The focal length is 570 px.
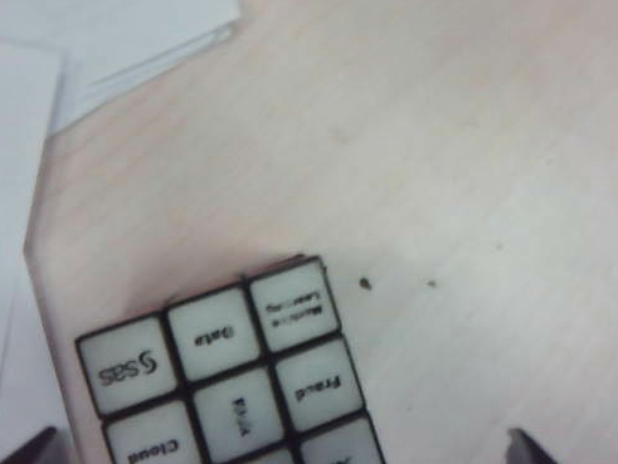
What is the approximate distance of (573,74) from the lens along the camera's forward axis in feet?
0.675

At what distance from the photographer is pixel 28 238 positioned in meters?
0.181

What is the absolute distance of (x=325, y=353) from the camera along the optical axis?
5.30 inches

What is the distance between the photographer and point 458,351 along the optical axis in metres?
0.198

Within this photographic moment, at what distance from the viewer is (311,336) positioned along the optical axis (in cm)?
13.4

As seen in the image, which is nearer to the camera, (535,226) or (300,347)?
(300,347)

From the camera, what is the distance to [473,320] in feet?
0.653

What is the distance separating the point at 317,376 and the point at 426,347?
0.241 ft

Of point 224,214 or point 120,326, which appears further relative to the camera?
point 224,214

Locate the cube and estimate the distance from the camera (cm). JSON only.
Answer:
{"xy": [277, 457], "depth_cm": 13.3}

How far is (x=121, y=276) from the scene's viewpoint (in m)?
0.184

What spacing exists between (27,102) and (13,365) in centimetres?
8.0

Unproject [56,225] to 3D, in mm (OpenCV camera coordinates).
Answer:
(-78, -2, 182)

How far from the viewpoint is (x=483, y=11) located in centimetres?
20.2

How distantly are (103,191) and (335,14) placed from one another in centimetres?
9.7

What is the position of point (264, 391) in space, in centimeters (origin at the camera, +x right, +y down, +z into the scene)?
(-1.0, 3.6, 13.3)

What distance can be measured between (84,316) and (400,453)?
0.112 meters

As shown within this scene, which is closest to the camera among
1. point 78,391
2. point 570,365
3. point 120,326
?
point 120,326
